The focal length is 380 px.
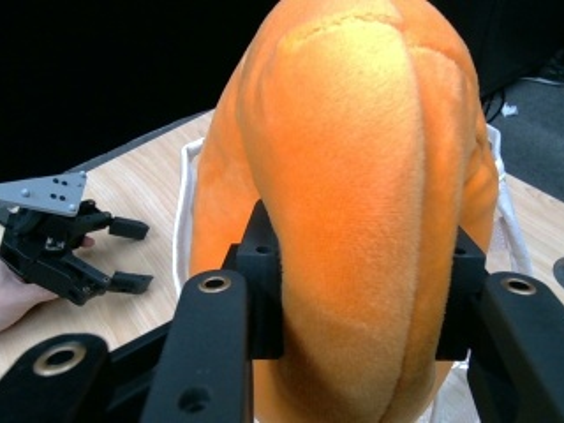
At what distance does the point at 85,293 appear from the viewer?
1.195ft

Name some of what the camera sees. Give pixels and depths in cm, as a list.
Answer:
- plush (355, 196): 6.1 cm

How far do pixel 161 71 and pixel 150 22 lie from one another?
0.330ft

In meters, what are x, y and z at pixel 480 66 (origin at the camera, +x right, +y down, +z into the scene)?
(0.739, -0.543, 1.364)

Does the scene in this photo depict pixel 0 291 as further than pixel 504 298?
Yes

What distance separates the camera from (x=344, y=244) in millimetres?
63

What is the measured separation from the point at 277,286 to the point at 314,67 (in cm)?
4.2

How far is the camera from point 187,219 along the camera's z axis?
0.210m

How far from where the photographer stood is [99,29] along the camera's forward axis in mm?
751

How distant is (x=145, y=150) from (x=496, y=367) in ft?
1.971

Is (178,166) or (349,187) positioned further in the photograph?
(178,166)

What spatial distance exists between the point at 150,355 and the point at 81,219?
0.398 m

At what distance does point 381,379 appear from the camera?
0.222ft

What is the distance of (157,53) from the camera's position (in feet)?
2.728

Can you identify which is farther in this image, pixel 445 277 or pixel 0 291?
pixel 0 291

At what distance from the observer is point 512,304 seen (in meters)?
0.064

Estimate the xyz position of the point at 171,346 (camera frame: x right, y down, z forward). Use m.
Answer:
(-0.016, 0.020, 0.057)

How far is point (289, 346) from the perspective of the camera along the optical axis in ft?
0.252
